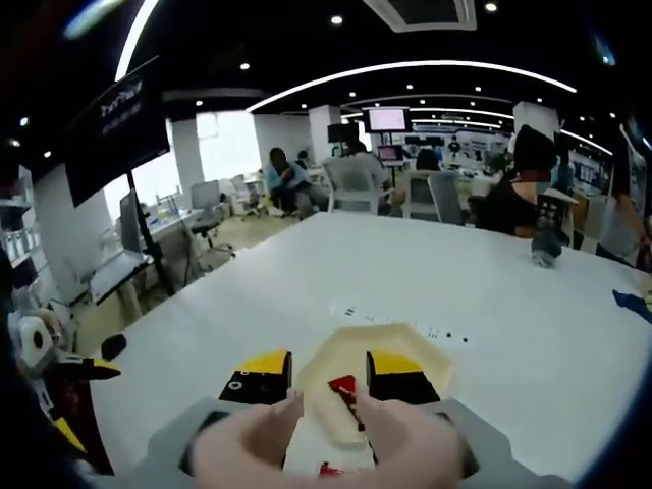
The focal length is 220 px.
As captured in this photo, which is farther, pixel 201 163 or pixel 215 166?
pixel 215 166

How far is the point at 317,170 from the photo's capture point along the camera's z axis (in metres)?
3.534

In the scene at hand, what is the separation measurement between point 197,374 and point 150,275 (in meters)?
3.201

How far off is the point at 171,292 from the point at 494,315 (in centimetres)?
111.6

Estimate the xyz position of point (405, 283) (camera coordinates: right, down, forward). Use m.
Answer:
(0.177, 0.073, 0.477)

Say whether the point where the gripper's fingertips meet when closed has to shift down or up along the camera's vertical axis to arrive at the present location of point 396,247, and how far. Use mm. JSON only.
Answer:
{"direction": "up", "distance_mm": 72}

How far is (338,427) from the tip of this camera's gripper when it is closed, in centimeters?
18.2

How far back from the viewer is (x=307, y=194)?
8.209 ft

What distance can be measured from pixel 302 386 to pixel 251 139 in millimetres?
5852

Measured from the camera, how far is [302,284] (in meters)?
0.526

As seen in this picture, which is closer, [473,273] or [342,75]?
[473,273]

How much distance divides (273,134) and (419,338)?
6187mm

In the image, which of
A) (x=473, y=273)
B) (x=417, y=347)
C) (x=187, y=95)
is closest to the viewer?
(x=417, y=347)

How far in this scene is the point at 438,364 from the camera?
254mm

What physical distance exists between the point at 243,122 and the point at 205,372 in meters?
5.837

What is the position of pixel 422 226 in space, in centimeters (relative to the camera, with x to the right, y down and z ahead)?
(35.9, -10.0, 78.1)

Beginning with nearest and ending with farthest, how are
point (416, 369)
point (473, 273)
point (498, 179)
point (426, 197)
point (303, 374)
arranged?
point (416, 369) → point (303, 374) → point (473, 273) → point (426, 197) → point (498, 179)

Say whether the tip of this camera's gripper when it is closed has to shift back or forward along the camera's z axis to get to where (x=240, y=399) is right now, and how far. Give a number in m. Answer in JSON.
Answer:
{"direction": "back", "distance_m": 0.072}

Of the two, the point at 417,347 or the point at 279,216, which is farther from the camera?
the point at 279,216

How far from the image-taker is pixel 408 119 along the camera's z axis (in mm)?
2162

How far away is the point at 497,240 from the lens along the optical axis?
1.960 ft

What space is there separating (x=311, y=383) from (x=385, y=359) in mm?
227

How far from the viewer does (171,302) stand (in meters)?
0.498

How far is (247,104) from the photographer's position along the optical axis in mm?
4184

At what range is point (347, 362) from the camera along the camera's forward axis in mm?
304

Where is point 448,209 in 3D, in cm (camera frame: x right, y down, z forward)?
(60.7, -22.0, 96.9)

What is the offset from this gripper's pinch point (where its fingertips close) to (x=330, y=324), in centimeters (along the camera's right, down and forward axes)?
(-1.0, 8.1, 26.5)
